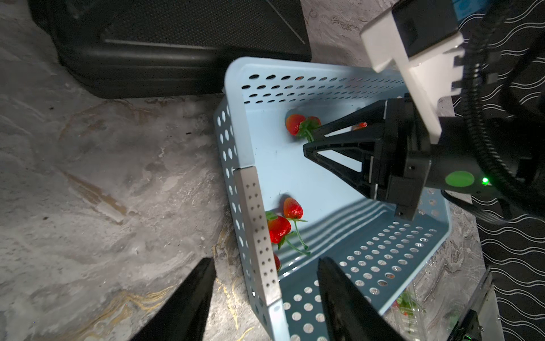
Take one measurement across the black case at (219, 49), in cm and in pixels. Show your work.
Physical size ≈ 17.7 cm
Edge pixels: (56, 49), (310, 49)
Apparent size = 310 − 56 = 254 px
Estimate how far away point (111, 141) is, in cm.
14.9
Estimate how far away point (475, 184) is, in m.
0.147
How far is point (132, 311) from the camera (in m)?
0.147
